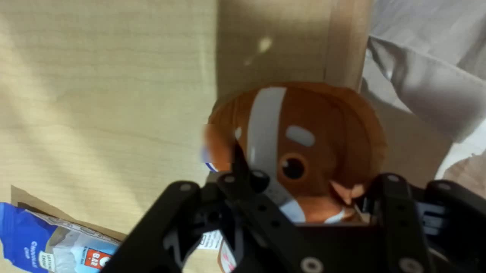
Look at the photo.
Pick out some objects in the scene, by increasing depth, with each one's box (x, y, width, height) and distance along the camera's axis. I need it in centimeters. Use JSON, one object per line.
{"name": "white cloth", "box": [364, 0, 122, 178], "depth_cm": 16.0}
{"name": "blue snack bar wrapper", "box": [0, 202, 120, 71], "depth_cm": 22.3}

